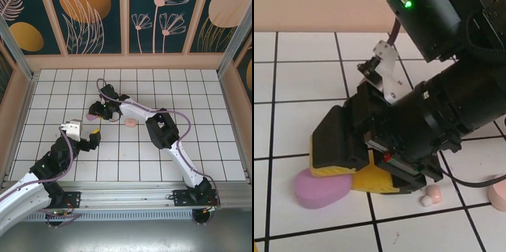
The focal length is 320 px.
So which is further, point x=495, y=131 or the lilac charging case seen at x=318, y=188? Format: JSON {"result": "point x=495, y=131"}
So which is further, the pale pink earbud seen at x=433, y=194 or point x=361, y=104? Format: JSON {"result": "pale pink earbud seen at x=433, y=194"}
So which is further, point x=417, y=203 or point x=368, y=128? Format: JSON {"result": "point x=417, y=203"}
